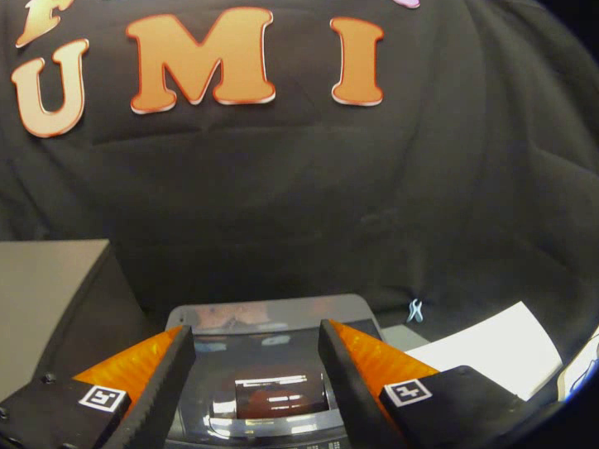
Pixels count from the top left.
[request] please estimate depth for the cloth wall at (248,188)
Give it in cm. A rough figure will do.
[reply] 71
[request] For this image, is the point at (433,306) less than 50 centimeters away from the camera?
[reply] no
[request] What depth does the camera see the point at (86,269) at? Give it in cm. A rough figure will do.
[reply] 20
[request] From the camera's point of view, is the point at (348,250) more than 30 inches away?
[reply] yes
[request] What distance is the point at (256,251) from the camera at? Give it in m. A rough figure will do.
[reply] 0.82
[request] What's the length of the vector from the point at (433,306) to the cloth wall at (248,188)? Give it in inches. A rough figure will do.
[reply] 43
